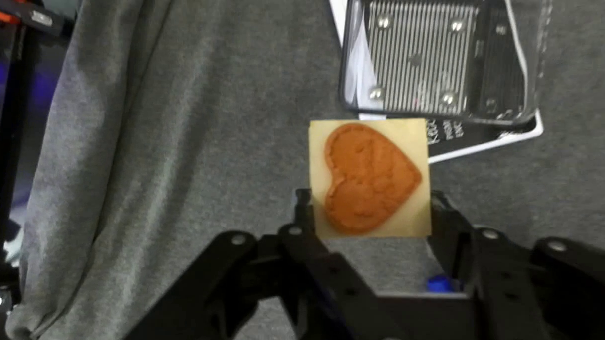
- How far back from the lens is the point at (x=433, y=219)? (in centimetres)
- 15.6 centimetres
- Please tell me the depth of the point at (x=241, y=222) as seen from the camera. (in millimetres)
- 306 millimetres
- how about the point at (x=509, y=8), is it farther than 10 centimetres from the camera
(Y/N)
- Y
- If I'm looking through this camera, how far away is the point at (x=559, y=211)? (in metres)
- 0.274 metres
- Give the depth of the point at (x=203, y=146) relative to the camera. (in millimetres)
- 306 millimetres
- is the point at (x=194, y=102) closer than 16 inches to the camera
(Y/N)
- Y
